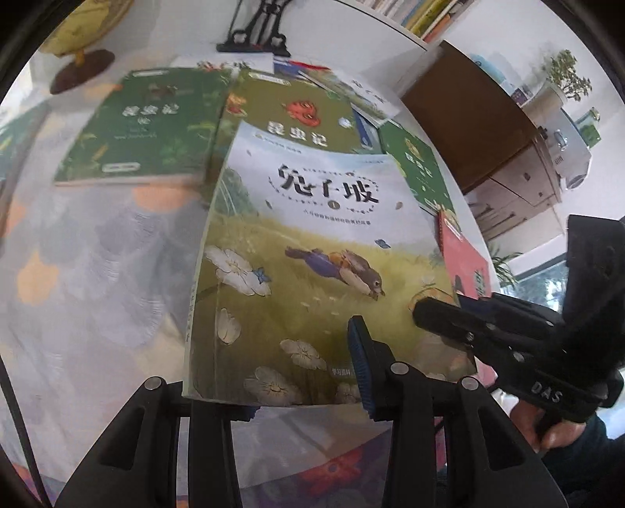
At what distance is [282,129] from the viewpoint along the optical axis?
0.221 m

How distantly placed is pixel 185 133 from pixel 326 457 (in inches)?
11.95

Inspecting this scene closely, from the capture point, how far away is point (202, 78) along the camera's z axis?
21.8 cm

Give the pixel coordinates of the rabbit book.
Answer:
(313,250)

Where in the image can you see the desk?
[90, 266]

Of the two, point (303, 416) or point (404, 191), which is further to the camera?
point (404, 191)

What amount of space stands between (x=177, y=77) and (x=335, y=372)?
1.179 ft

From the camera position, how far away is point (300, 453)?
135 mm

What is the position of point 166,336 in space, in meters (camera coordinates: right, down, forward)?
(-0.095, 0.051, 0.132)

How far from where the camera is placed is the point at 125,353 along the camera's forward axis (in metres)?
0.114

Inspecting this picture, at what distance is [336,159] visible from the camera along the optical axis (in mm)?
215

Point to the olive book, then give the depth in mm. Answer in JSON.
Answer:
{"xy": [297, 113], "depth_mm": 239}

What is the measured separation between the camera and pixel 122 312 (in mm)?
122

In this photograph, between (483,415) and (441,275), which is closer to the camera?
(483,415)

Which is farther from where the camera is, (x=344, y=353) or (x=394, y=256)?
(x=394, y=256)

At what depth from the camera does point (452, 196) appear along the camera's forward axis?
14.73 inches

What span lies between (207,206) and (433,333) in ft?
0.610

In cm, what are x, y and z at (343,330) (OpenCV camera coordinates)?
(1.8, 3.8, 12.3)

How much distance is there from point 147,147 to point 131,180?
1.44 inches

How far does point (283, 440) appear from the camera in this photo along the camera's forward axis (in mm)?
135
